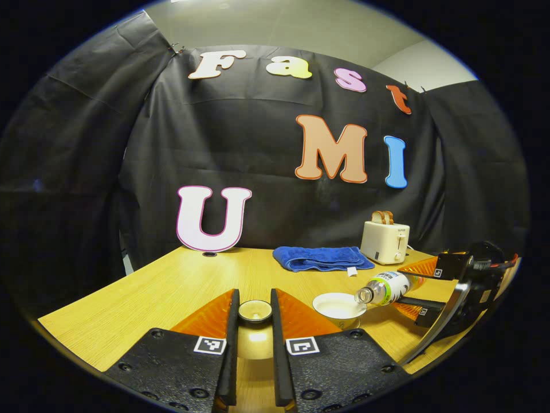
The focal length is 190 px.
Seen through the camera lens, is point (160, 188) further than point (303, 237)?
No

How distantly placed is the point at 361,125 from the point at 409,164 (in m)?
0.356

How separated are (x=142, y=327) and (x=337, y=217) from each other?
0.784m

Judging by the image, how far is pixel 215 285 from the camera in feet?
1.191

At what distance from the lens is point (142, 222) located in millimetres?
569

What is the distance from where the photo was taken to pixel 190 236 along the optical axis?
2.078 ft

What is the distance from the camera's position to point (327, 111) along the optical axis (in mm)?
717

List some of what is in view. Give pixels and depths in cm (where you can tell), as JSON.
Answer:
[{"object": "water bottle", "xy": [388, 287]}, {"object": "white toaster", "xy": [385, 241], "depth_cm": 54.0}, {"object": "small round teacup lid", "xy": [255, 310]}, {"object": "blue folded towel", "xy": [321, 257], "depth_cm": 57.3}, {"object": "open teacup", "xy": [338, 307]}, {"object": "wooden table", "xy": [166, 287], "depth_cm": 30.4}]

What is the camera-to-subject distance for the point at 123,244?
54.8 cm

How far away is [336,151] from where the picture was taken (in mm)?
731

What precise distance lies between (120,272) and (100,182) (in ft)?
1.394

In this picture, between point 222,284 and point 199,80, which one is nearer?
point 222,284

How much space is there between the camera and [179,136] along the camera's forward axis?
65.0cm

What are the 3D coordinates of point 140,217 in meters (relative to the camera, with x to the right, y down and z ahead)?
(-0.508, 0.043, 0.561)

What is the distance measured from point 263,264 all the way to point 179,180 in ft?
1.644

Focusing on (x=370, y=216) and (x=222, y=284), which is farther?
(x=370, y=216)

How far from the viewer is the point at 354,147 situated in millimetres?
737

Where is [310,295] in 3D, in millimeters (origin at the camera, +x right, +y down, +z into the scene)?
(83, 218, 352)
